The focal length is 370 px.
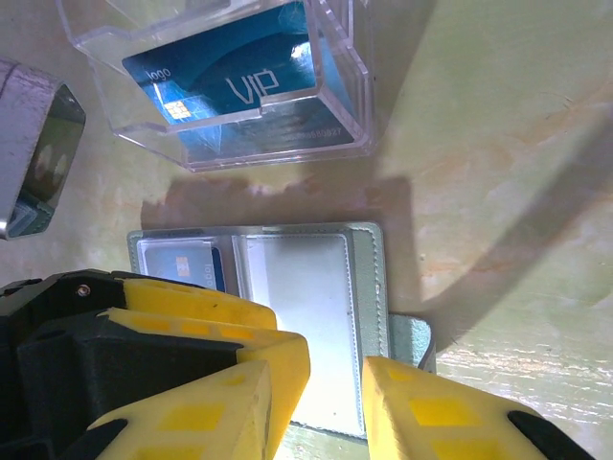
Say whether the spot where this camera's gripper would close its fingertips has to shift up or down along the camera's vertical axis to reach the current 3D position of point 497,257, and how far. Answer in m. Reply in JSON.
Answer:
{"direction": "up", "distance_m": 0.026}

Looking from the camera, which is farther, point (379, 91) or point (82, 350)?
point (379, 91)

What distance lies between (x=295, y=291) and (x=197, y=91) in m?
0.096

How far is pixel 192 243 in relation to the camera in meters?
0.194

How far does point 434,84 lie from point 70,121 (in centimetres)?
12.8

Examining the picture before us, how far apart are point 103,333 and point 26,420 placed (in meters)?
0.029

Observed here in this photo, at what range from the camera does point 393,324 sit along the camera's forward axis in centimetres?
16.1

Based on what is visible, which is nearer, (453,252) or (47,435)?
(47,435)

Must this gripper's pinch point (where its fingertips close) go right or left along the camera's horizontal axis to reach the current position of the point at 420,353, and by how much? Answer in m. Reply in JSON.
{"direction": "right", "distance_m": 0.045}

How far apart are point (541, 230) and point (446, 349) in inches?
2.36

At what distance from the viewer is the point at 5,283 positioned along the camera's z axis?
1.067ft

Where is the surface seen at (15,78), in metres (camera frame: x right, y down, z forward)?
(-0.073, -0.038, 0.092)

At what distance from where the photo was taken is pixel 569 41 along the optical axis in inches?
4.70

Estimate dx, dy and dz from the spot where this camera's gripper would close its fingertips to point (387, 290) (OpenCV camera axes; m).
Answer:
(0.032, -0.010, 0.069)

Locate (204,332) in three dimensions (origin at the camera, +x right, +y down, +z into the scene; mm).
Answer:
(-29, 28, 102)

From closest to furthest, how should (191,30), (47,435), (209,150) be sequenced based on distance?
(47,435), (191,30), (209,150)

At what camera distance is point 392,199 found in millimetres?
154

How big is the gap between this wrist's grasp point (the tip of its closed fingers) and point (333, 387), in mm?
89

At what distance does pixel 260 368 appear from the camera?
0.084 m

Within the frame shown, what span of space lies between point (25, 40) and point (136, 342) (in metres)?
0.281

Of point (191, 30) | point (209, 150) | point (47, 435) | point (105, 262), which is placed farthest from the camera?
point (105, 262)

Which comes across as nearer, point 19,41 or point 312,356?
point 312,356

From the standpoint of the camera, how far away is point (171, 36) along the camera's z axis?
13.5 cm

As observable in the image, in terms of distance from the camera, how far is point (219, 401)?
0.070 meters

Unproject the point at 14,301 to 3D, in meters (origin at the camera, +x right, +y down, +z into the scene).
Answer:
(-0.086, 0.021, 0.108)

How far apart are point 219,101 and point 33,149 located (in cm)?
7.3

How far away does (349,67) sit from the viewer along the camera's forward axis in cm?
15.0
